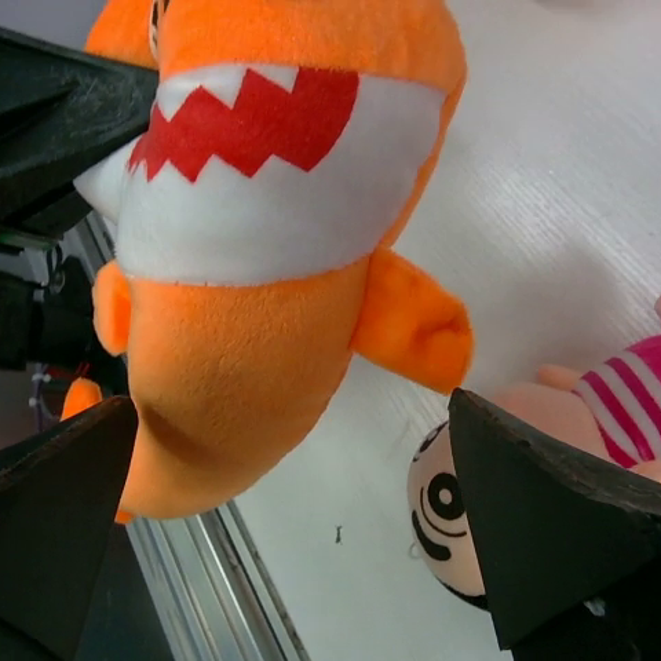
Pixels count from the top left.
Q1. The orange toy closer than 3 centimeters to the fingertips? Answer yes or no.
A1. no

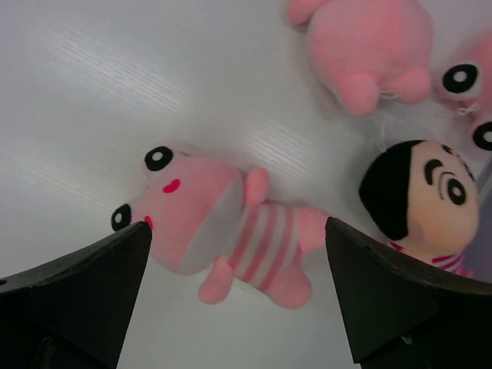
Q2. The toy near 209,215 closer than 18 centimeters to the fingertips? Answer yes or no.
A2. yes

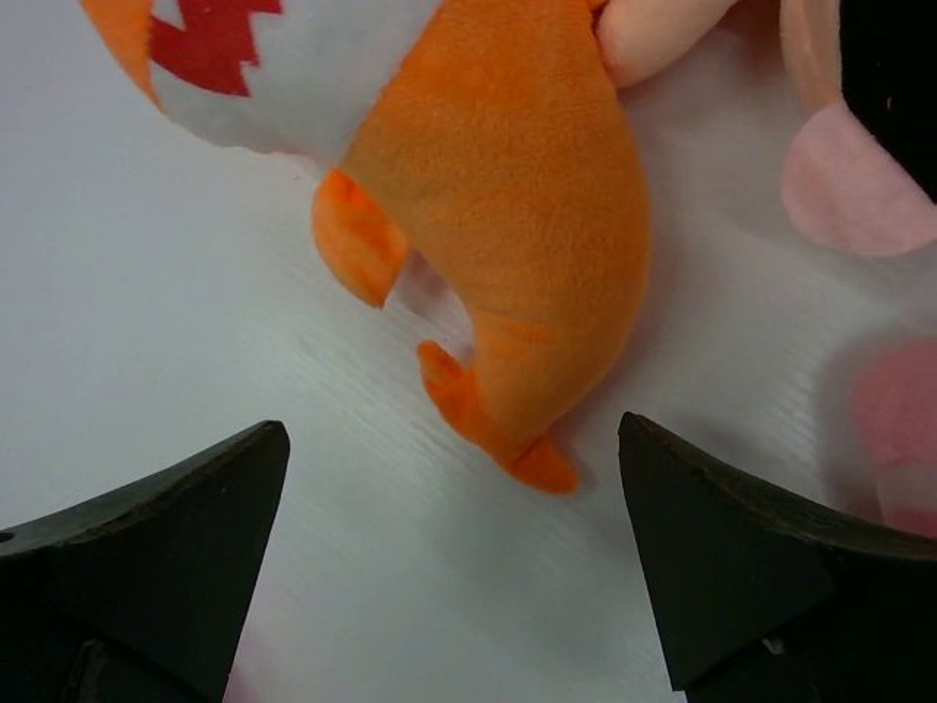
Q3. The orange shark toy near 466,123 closer than 9 centimeters to the fingertips? Answer yes or no.
A3. yes

